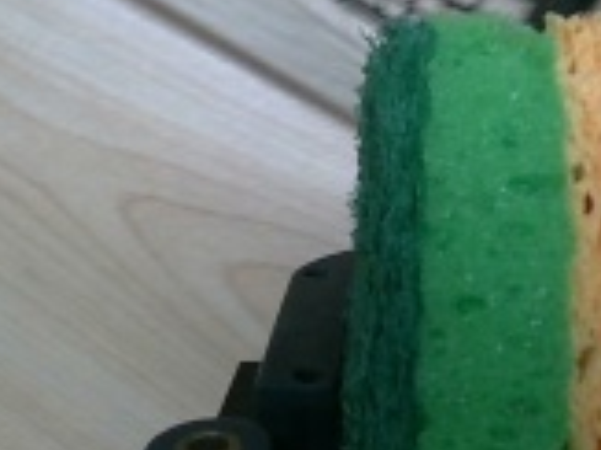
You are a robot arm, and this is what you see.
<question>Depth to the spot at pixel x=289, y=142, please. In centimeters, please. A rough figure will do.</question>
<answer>18 centimetres</answer>
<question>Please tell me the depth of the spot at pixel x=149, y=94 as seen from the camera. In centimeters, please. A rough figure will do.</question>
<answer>19 centimetres</answer>
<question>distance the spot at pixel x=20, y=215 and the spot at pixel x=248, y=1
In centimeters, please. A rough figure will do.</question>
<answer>7 centimetres</answer>
